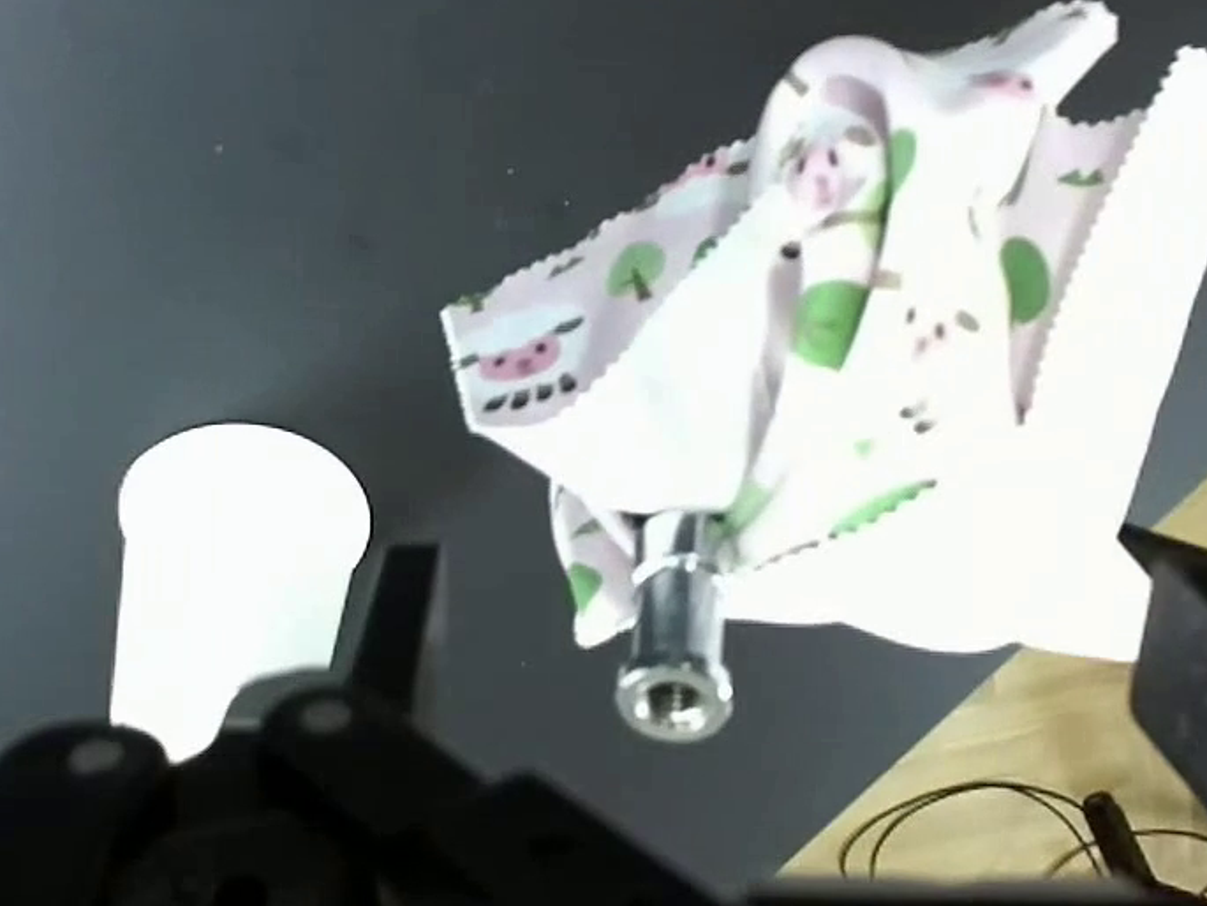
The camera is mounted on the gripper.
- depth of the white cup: 46 centimetres
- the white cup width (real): 8 centimetres
